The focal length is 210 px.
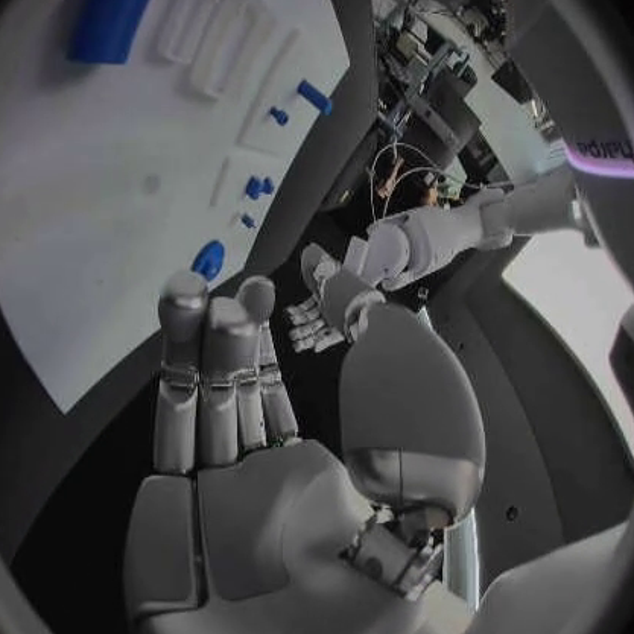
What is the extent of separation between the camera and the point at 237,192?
23.8 cm

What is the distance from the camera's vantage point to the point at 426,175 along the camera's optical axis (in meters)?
1.140

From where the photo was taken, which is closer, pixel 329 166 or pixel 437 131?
pixel 329 166

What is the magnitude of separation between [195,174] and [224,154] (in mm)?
37

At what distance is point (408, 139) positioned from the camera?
102.8 centimetres

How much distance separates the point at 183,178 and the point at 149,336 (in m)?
0.198

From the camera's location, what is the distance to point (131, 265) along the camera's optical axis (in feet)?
0.455

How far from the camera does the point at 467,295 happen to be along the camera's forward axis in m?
2.282

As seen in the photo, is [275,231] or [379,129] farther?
[379,129]

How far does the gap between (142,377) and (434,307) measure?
10.816 ft

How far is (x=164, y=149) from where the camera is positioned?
0.356ft

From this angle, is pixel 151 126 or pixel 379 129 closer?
pixel 151 126

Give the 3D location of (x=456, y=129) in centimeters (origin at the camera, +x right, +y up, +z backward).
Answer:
(80.4, 84.3, -82.7)

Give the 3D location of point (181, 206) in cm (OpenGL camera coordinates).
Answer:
(-13.2, 8.9, -16.3)

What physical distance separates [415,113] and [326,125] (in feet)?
3.577

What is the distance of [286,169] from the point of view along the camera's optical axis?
320 mm

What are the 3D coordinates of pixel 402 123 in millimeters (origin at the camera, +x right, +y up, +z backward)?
(565, 995, -1046)

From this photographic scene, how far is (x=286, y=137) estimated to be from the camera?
0.803 feet

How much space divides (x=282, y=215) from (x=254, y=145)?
26.4 centimetres

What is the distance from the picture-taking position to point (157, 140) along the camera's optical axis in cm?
9.8

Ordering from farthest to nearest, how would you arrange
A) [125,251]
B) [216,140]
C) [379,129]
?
[379,129], [216,140], [125,251]

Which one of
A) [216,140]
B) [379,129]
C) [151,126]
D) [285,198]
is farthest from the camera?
[379,129]

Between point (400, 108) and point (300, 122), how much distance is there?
1.106 meters
